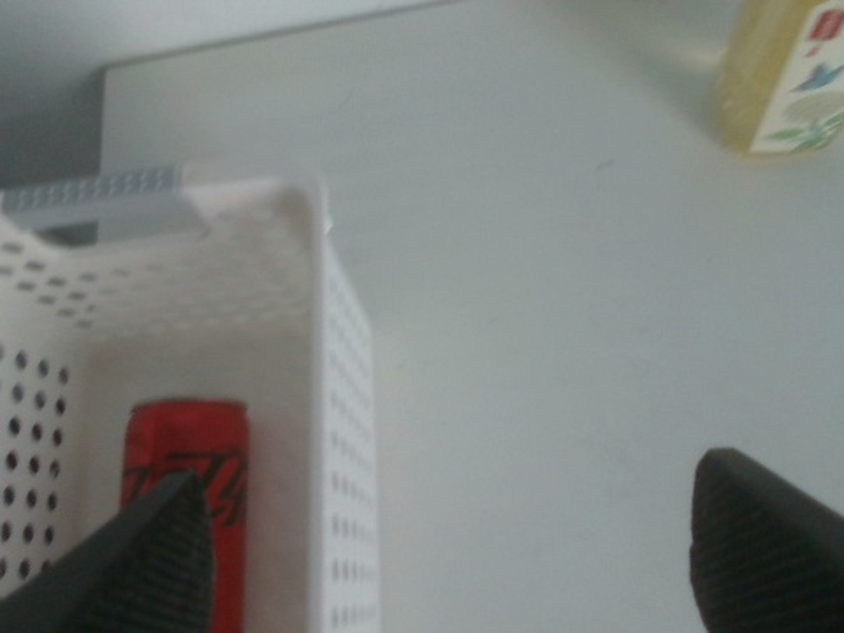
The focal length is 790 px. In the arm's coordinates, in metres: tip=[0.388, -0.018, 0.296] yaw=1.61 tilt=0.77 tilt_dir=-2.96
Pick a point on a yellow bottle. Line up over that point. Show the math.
Yellow bottle: pixel (811, 50)
Spot straight below the gripper: (542, 586)
Error right in the picture ≈ 0.126 m
Error up in the picture ≈ 0.190 m
Picture right, in the arm's axes = (cos(yaw), sin(yaw)) = (cos(1.61), sin(1.61)) = (-0.039, 0.999)
Picture up, in the arm's axes = (-sin(yaw), cos(yaw)) = (-0.999, -0.039)
Move = error right × picture right + error up × picture up = 0.126 × (-0.039, 0.999) + 0.190 × (-0.999, -0.039) = (-0.195, 0.118) m
New position = tip + move = (0.388, -0.018) + (-0.195, 0.118) = (0.193, 0.100) m
Length of the move = √((-0.195)² + 0.118²) = 0.228 m
Lined up already (within 0.02 m)? 0.228 ≥ 0.02, so no
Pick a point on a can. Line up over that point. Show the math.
Can: pixel (185, 433)
Spot straight below the gripper: (542, 586)
Error right in the picture ≈ -0.145 m
Error up in the picture ≈ 0.068 m
Picture right, in the arm's axes = (cos(yaw), sin(yaw)) = (cos(1.61), sin(1.61)) = (-0.039, 0.999)
Picture up, in the arm's axes = (-sin(yaw), cos(yaw)) = (-0.999, -0.039)
Move = error right × picture right + error up × picture up = -0.145 × (-0.039, 0.999) + 0.068 × (-0.999, -0.039) = (-0.062, -0.148) m
New position = tip + move = (0.388, -0.018) + (-0.062, -0.148) = (0.326, -0.166) m
Length of the move = √((-0.062)² + (-0.148)²) = 0.160 m
Lined up already (within 0.02 m)? 0.160 ≥ 0.02, so no
